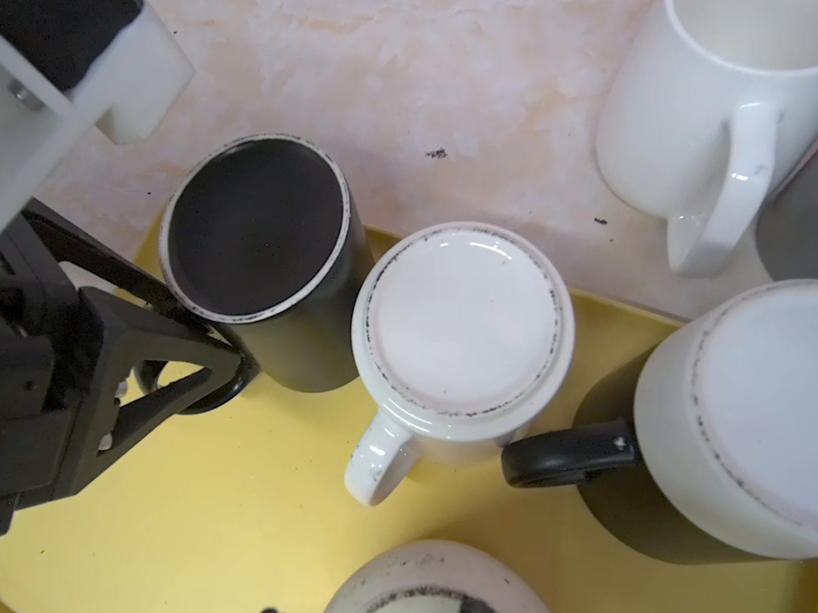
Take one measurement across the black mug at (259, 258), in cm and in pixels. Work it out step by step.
Actual span ≈ 8.4 cm
Opposite edges: (159, 244), (367, 273)
Span in pixels = √((367 − 159)² + (273 − 244)²) = 210 px
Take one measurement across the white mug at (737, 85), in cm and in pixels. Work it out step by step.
Actual span ≈ 8.4 cm
Opposite edges: (645, 22), (814, 139)
Span in pixels = √((814 − 645)² + (139 − 22)²) = 206 px
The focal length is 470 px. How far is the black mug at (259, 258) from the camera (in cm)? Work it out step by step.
Distance from the camera = focal length × actual span / span in pixels = 470 × 8.4 / 210 = 18.8 cm
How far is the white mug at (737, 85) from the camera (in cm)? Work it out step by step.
Distance from the camera = focal length × actual span / span in pixels = 470 × 8.4 / 206 = 19.2 cm
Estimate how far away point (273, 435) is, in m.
0.26
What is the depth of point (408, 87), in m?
0.31
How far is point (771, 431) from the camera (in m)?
0.12
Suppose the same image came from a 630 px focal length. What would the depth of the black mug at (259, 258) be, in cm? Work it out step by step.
Distance from the camera = focal length × actual span / span in pixels = 630 × 8.4 / 210 = 25.2 cm
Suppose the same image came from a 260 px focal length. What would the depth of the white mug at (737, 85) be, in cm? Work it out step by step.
Distance from the camera = focal length × actual span / span in pixels = 260 × 8.4 / 206 = 10.6 cm
